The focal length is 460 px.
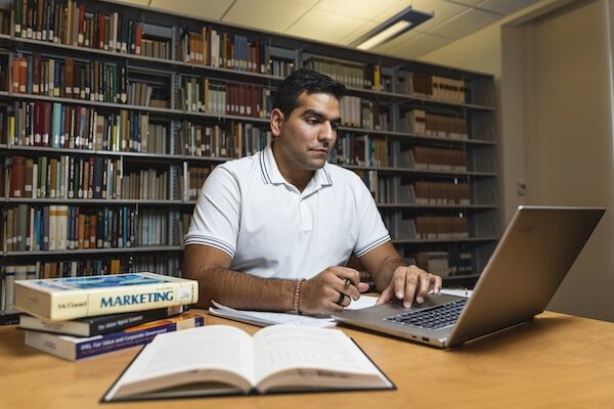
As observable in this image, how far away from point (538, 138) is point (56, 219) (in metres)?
3.77

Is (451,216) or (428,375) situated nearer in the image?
(428,375)

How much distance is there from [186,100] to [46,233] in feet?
3.83

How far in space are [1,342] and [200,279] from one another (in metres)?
0.45

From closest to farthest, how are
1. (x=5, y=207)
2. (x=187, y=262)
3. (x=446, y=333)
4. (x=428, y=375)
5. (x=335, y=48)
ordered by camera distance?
(x=428, y=375), (x=446, y=333), (x=187, y=262), (x=5, y=207), (x=335, y=48)

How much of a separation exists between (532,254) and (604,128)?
3.31 meters

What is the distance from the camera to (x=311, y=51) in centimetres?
361

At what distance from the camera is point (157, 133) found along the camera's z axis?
3043 millimetres

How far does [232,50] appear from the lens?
3.17 metres

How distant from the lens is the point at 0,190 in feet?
8.54

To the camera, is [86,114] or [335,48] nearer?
[86,114]

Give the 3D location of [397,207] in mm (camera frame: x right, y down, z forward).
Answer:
(738, 21, 3748)

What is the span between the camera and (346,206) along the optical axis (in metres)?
1.55

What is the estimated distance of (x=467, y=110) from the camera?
428 centimetres

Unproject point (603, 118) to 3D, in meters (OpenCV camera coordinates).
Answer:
(2.18, -0.64, 3.38)

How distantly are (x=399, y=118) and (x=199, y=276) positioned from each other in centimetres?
318

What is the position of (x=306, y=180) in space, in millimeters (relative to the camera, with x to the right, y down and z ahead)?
(-2, -82, 1565)

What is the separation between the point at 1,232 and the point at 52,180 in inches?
15.4

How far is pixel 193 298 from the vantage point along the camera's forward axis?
0.82m

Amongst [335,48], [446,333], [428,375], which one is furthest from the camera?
[335,48]

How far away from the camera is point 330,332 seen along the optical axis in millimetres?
690

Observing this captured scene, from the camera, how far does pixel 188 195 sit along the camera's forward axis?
300cm

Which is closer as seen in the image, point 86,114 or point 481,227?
point 86,114
